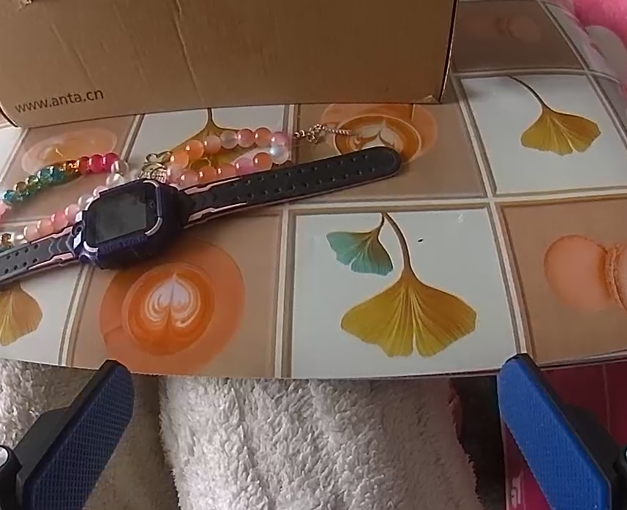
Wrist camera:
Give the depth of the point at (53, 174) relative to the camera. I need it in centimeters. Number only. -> 23.2
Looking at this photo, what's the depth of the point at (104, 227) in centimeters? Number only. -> 19.4
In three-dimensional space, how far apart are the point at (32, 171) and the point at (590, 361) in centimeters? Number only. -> 32.0
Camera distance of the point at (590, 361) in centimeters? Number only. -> 15.8
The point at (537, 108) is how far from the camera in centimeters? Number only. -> 22.8
